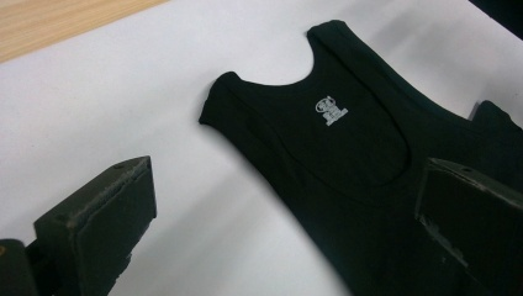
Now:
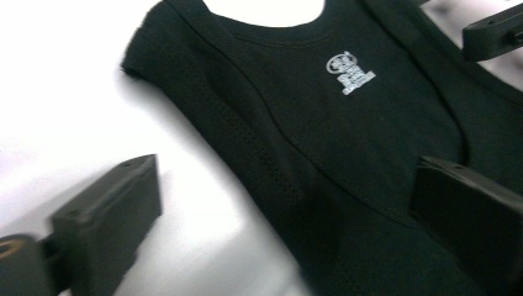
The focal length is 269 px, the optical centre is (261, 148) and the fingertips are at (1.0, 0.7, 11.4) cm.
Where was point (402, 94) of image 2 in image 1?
[367, 122]
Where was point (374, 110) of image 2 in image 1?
[346, 134]
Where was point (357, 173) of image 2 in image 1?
[334, 174]
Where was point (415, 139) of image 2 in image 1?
[374, 152]
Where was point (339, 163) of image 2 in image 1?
[324, 168]
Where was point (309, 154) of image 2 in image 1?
[305, 164]
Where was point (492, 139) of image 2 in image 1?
[428, 149]
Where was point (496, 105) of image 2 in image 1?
[435, 125]
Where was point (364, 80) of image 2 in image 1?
[340, 115]
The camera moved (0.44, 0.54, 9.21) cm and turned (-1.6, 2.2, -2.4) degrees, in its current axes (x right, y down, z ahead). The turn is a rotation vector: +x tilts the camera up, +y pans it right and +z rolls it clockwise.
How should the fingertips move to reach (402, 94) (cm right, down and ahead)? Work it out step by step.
Match in image 1: (367, 122)
Lens distortion: small
With the camera's turn undone = (367, 122) rotated by (1.6, -2.2, 2.4) degrees = (357, 119)
Disparity in x = 357 - 402 = -45 px
Pixels from centre = 357 - 261 = 96 px
Depth = (focal length * move right - pixels from centre * move ahead) / disparity = (269 * 0.44 - 96 * 9.21) / (-45) = (118.36 - 884.16) / (-45) = -765.8 / (-45) = 17.0 cm
Right of the camera = (x - centre x) * depth / focal length = (402 - 261) * 17.0 / 269 = 8.9 cm
Down from the camera = (y - centre y) * depth / focal length = (94 - 148) * 17.0 / 269 = -3.4 cm
Offset = (right, down, depth) - fingertips = (8.9, -3.4, 17.0) - (1.0, 0.7, 11.4) = (7.9, -4.1, 5.6) cm
If I closed now, would that point be between the fingertips? no
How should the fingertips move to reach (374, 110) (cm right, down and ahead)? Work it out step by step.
Match in image 1: (346, 134)
Lens distortion: small
With the camera's turn undone = (346, 134) rotated by (1.6, -2.2, 2.4) degrees = (336, 130)
Disparity in x = 336 - 374 = -38 px
Pixels from centre = 336 - 261 = 75 px
Depth = (focal length * move right - pixels from centre * move ahead) / disparity = (269 * 0.44 - 75 * 9.21) / (-38) = (118.36 - 690.75) / (-38) = -572.39 / (-38) = 15.1 cm
Right of the camera = (x - centre x) * depth / focal length = (374 - 261) * 15.1 / 269 = 6.3 cm
Down from the camera = (y - centre y) * depth / focal length = (110 - 148) * 15.1 / 269 = -2.1 cm
Offset = (right, down, depth) - fingertips = (6.3, -2.1, 15.1) - (1.0, 0.7, 11.4) = (5.3, -2.8, 3.7) cm
If I closed now, would that point be between the fingertips? no
